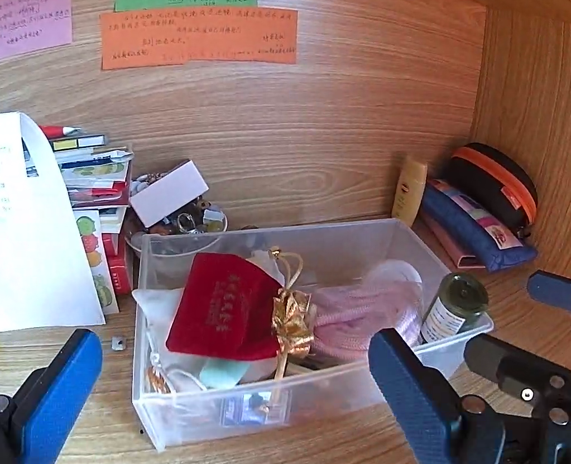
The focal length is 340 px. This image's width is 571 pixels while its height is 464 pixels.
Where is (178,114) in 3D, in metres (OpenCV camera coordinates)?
(-0.111, -0.127, 0.338)

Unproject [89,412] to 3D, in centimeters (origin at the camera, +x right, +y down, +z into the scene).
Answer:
(-14.5, 13.9, 20.4)

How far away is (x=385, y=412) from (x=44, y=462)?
246 mm

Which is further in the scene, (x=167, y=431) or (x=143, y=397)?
(x=167, y=431)

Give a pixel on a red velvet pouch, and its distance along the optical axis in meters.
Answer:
(225, 309), 0.198 meters

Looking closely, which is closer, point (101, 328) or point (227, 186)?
point (101, 328)

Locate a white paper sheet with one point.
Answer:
(13, 223)

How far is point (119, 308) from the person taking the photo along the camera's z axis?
30.1 centimetres

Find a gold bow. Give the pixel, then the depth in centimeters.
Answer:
[294,320], 21.5 centimeters

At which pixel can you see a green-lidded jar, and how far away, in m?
(456,304), 0.215 m

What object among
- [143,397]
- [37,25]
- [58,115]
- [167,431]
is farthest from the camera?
[58,115]

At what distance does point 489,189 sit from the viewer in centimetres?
39.9

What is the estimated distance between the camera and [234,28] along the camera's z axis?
310 millimetres

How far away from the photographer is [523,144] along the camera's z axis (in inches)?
15.60

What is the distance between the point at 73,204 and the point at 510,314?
1.551ft

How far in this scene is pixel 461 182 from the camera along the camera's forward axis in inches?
17.67

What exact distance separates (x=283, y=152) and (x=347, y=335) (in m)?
0.245

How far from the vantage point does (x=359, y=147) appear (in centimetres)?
44.1

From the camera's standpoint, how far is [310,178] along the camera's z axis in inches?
17.25

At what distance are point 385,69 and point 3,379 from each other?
53.8 cm

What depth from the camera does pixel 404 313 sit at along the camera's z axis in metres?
0.227

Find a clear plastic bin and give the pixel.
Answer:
(353, 382)
